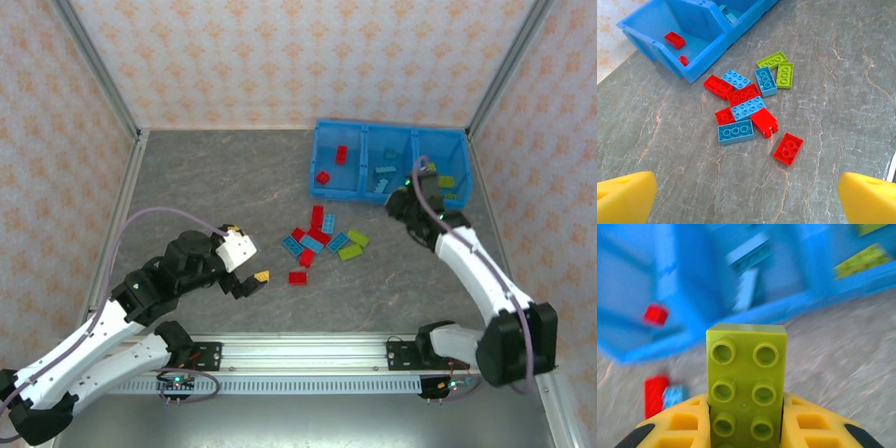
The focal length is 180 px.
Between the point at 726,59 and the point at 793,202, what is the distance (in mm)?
354

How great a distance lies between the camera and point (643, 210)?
0.273 ft

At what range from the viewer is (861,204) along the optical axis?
77 millimetres

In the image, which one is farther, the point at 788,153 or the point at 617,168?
the point at 617,168

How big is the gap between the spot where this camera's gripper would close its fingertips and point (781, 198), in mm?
218

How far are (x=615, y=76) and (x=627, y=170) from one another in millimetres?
311

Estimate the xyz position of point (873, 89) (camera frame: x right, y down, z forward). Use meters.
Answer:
(0.243, -0.043, 0.342)

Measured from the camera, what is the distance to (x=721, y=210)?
0.289 meters

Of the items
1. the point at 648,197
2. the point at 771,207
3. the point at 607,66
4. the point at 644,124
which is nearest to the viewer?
the point at 648,197

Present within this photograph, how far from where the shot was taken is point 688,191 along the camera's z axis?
1.035 ft

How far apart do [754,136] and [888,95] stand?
0.254 metres

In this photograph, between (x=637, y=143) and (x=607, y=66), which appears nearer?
(x=637, y=143)

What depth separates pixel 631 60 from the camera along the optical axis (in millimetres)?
555

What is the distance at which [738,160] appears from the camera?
0.326 metres

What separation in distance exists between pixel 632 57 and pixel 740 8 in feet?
1.193

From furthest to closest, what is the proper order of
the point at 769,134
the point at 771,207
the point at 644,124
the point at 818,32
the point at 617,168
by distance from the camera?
the point at 818,32, the point at 644,124, the point at 617,168, the point at 769,134, the point at 771,207

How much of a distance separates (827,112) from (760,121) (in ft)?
0.418

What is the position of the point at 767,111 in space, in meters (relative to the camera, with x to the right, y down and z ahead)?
(0.041, -0.001, 0.329)

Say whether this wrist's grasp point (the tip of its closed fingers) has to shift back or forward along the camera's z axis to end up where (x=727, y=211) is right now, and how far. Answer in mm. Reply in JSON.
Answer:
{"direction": "forward", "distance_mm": 193}

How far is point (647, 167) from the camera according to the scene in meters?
0.356

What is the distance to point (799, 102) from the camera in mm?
361

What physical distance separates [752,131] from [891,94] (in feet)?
0.855

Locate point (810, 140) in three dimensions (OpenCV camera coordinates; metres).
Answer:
(0.115, 0.048, 0.318)

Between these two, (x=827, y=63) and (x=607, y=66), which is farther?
(x=607, y=66)

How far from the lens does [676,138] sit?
1.233ft

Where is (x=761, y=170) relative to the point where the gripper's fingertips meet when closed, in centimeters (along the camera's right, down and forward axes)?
(2.8, 6.4, 21.5)

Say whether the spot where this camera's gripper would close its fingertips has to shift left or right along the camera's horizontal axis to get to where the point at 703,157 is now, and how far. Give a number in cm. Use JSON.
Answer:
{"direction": "left", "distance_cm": 7.7}
